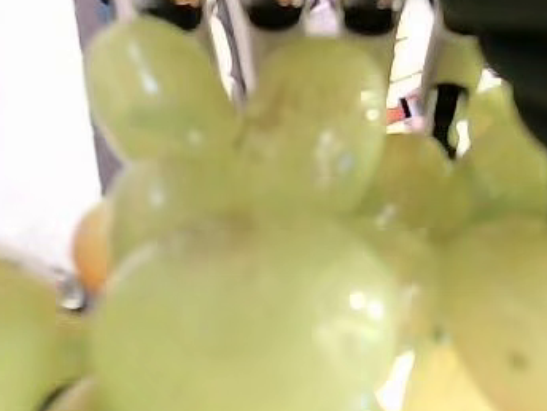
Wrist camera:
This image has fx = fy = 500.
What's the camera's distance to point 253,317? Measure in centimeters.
6.4 cm
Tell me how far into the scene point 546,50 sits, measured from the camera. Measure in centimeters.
5.5 cm
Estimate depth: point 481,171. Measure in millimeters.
87 mm
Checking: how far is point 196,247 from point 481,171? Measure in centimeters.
5.2 cm
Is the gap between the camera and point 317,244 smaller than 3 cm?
No
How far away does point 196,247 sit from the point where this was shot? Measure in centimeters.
7.2 cm
